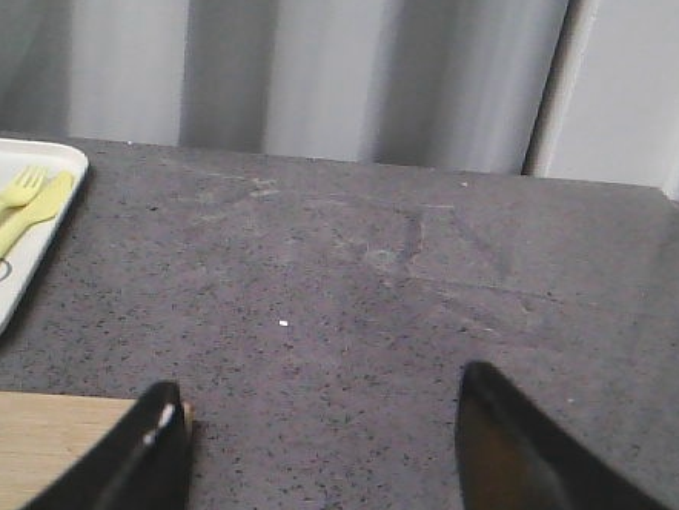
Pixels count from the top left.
* **camera depth of pixel 481,80:** 67.5 cm
* **depth of pixel 214,36:** 64.7 cm
* **distance from camera to pixel 195,76:** 66.2 cm
* **front-most of pixel 390,291, pixel 389,94:** pixel 390,291
* **pixel 19,31 distance from viewpoint:** 64.9 cm
* **depth of pixel 29,92:** 68.3 cm
* **pixel 390,291 to pixel 389,94 straight line:** 23.3 cm
* **real distance pixel 29,92 to pixel 214,36:** 18.4 cm
